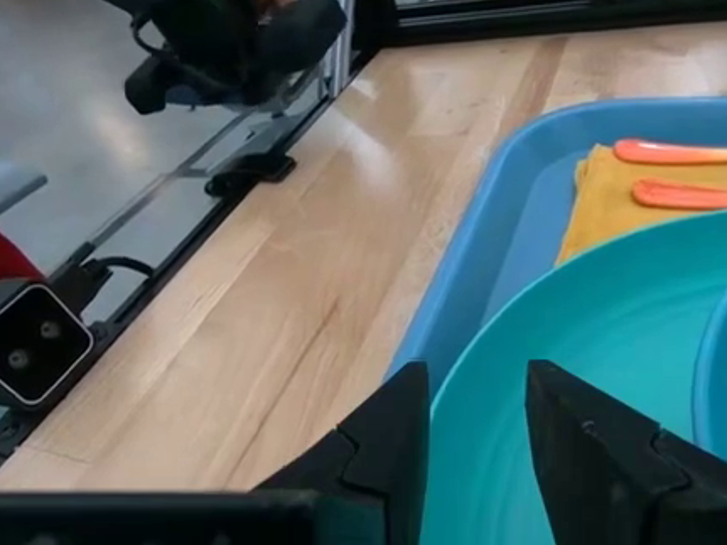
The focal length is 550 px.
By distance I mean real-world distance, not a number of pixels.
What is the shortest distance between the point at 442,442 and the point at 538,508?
0.122ft

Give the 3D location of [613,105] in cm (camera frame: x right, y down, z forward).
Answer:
(14.5, -9.7, 30.4)

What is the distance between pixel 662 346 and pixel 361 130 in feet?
0.940

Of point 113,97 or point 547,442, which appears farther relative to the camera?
point 113,97

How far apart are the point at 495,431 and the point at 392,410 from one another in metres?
0.111

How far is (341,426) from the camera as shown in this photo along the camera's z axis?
0.076m

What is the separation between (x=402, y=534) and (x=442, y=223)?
9.68 inches

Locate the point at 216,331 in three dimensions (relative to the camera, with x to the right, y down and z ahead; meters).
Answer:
(-0.073, 0.030, 0.284)

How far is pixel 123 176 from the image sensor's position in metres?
2.419

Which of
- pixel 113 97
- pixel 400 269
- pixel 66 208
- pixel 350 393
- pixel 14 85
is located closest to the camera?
pixel 350 393

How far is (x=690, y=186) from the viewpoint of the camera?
255 mm

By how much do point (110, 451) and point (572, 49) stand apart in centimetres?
43.1

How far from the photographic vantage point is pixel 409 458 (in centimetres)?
7.0

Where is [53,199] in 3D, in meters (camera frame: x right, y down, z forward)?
(-1.276, -0.298, 2.410)

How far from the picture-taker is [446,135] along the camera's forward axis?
38.0 centimetres

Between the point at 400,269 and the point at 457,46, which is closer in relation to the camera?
the point at 400,269

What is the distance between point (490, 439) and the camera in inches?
6.92

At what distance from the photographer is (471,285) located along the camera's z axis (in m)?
0.240

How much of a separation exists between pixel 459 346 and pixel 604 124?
0.575ft

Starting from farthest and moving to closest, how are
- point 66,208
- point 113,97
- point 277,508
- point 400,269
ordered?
point 113,97
point 66,208
point 400,269
point 277,508

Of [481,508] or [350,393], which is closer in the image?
[481,508]

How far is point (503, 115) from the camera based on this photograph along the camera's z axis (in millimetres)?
383

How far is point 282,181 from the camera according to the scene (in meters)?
0.388
